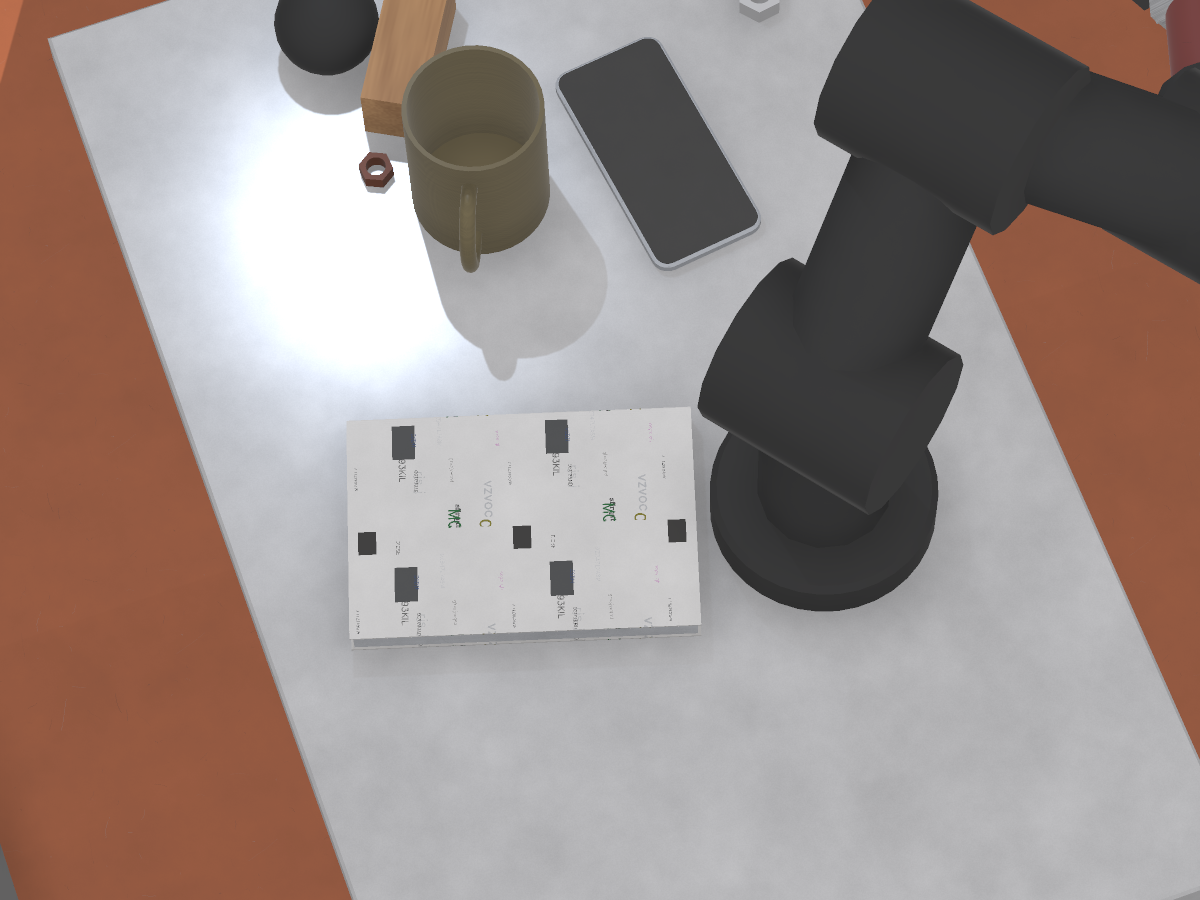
**Question:** I want to know how far the book seen at (522, 528) is from the camera. Roughly is fine.
**Answer:** 2.7 metres

**Question:** From where this photo was taken, how far away is the spot at pixel (785, 304)? Roughly is fine.
**Answer:** 2.5 metres

**Question:** Camera distance of the phone seen at (658, 154)? Roughly is fine.
**Answer:** 2.8 metres

**Question:** Find the distance between the mug seen at (476, 150) and the camera. Roughly is fine.
**Answer:** 2.8 metres

**Question:** So how far away from us is the nut seen at (372, 161) in this picture? Roughly is fine.
**Answer:** 2.8 metres

**Question:** How far back from the lens is the spot at pixel (1174, 150)? Roughly is fine.
**Answer:** 2.5 metres

